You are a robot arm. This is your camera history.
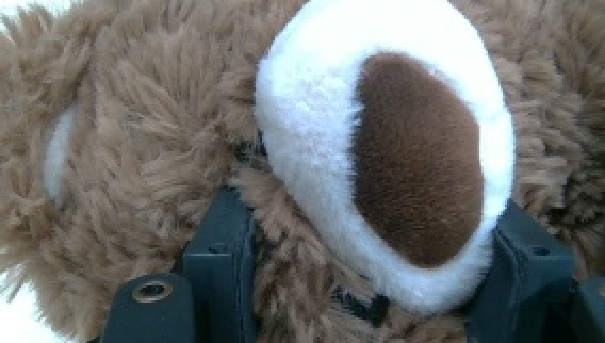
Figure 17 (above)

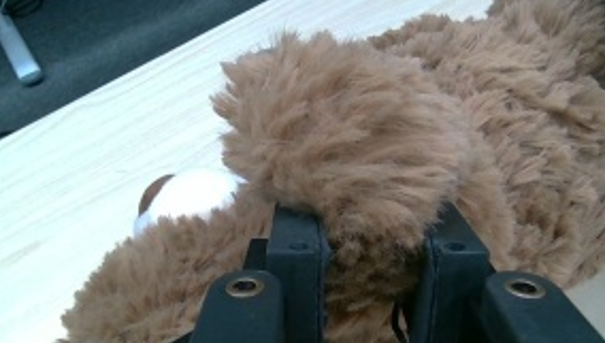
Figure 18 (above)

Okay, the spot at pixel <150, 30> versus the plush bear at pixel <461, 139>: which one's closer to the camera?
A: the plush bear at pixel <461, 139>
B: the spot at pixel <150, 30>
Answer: A: the plush bear at pixel <461, 139>
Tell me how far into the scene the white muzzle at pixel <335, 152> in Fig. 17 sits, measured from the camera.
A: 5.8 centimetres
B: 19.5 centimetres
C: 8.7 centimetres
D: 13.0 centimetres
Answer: C: 8.7 centimetres
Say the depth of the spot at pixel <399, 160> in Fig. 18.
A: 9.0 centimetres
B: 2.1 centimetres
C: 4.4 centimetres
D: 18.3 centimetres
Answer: A: 9.0 centimetres
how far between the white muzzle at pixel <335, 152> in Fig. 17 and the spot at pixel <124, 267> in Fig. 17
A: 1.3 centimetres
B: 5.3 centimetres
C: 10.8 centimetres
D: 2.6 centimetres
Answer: B: 5.3 centimetres
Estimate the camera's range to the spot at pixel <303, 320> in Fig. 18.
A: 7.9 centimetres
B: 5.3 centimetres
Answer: A: 7.9 centimetres
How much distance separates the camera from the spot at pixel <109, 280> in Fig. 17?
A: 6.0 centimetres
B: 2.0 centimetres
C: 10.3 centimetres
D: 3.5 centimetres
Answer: C: 10.3 centimetres
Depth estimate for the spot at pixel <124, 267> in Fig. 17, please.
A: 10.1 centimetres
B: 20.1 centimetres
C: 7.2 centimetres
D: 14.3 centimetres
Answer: A: 10.1 centimetres
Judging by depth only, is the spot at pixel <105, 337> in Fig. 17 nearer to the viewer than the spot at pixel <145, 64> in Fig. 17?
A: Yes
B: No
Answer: A: Yes
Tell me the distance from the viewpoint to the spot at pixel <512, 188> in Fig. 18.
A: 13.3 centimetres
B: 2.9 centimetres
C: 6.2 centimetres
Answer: A: 13.3 centimetres
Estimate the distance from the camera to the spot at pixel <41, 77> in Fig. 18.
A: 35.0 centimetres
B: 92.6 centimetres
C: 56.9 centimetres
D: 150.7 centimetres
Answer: D: 150.7 centimetres
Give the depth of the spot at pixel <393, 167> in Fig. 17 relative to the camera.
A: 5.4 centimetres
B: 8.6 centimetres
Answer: B: 8.6 centimetres
